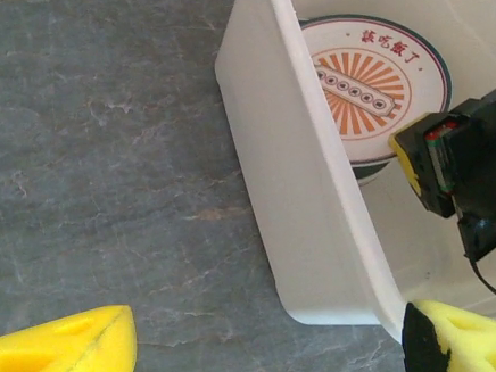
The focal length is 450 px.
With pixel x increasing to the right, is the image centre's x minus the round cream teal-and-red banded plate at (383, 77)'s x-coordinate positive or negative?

negative

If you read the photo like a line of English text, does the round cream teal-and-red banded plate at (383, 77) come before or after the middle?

after

